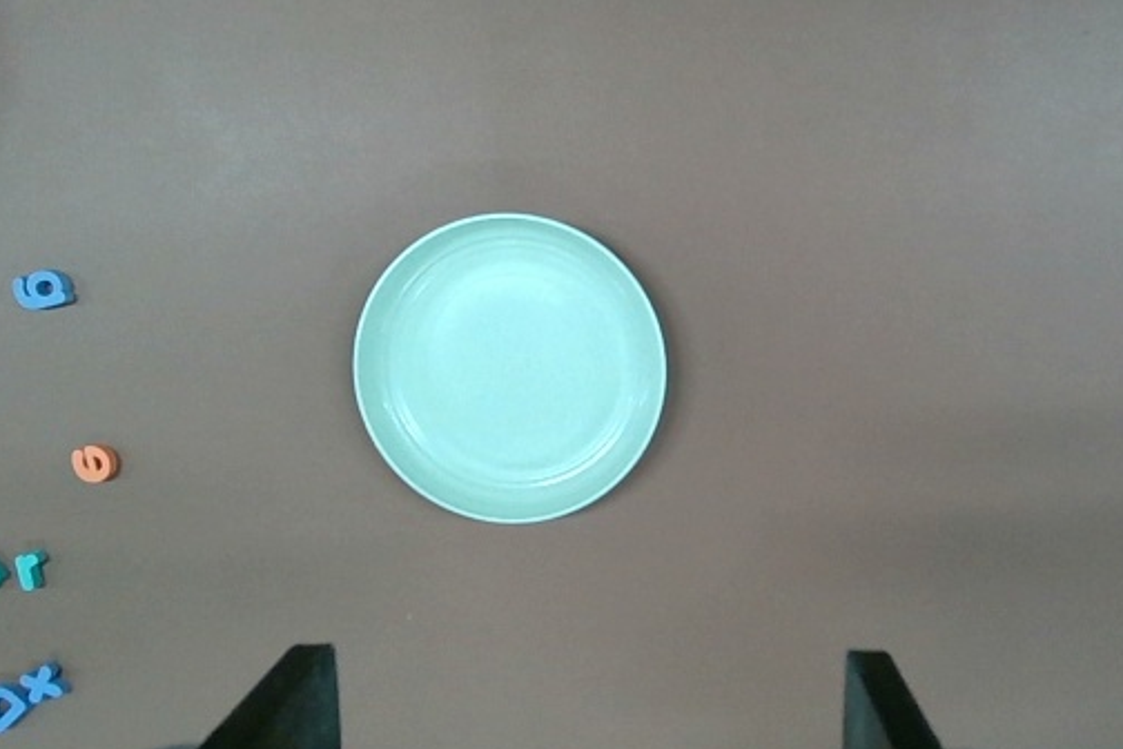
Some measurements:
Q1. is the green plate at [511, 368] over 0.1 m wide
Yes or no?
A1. yes

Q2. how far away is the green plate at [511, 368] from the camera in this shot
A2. Relative to the camera, the green plate at [511, 368] sits at a depth of 0.567 m.

